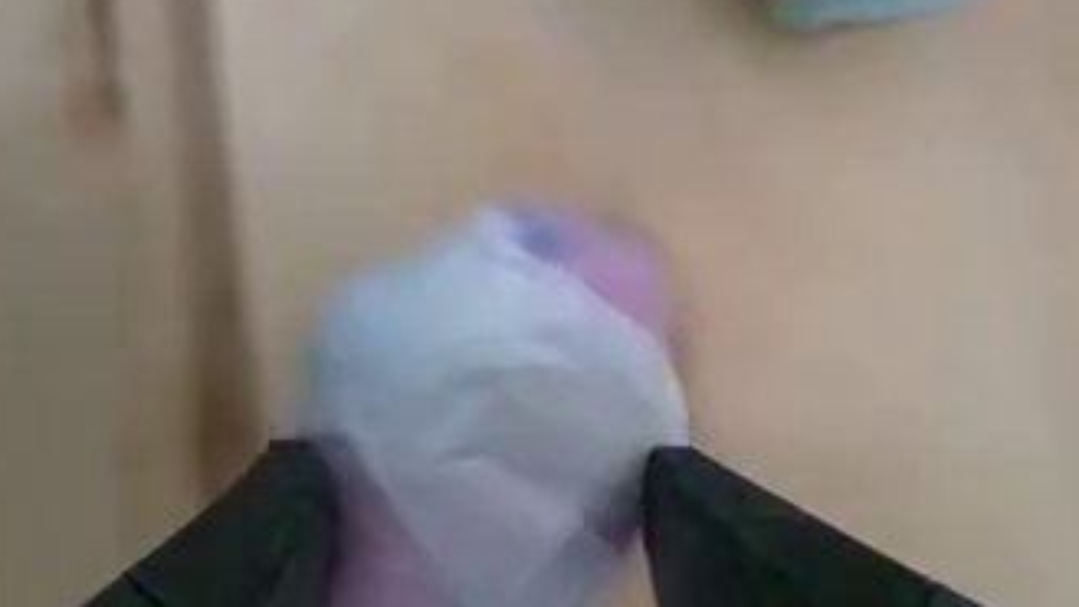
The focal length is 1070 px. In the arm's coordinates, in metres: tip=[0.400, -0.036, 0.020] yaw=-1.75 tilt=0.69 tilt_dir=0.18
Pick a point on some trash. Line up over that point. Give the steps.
Trash: at (490, 395)
Going straight down, the gripper lands at: (506, 503)
Gap right in the image ≈ 0.000 m
Gap up in the image ≈ 0.009 m
Image right, in the arm's axes = (cos(yaw), sin(yaw)) = (cos(-1.75), sin(-1.75)) = (-0.178, -0.984)
Image up, in the arm's axes = (-sin(yaw), cos(yaw)) = (0.984, -0.178)
Move = gap right * image right + gap up * image up = 0.000 * (-0.178, -0.984) + 0.009 * (0.984, -0.178) = (0.009, -0.002) m
Goal = tip + move = (0.400, -0.036) + (0.009, -0.002) = (0.409, -0.038) m
Distance to move = sqrt(0.009^2 + (-0.002)^2) = 0.009 m
Already lined up (within 0.02 m)? 0.009 < 0.02, so yes
